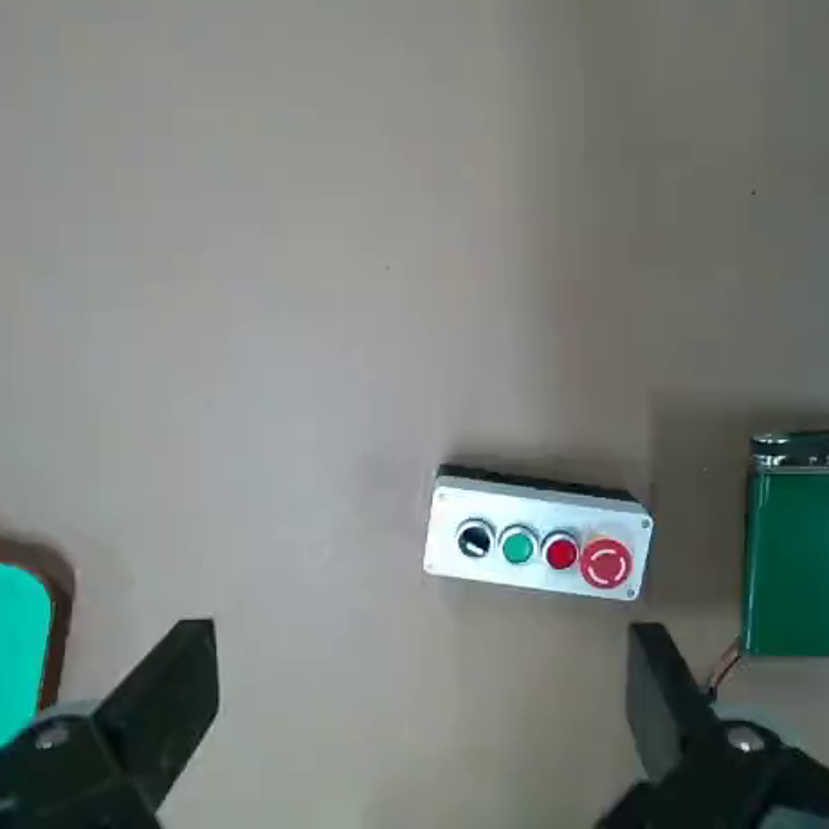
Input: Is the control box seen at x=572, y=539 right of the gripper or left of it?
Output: right
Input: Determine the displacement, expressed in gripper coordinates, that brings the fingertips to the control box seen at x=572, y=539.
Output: right by 0.084 m, down by 0.097 m, forward by 0.366 m
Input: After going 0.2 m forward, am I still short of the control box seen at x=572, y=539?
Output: yes
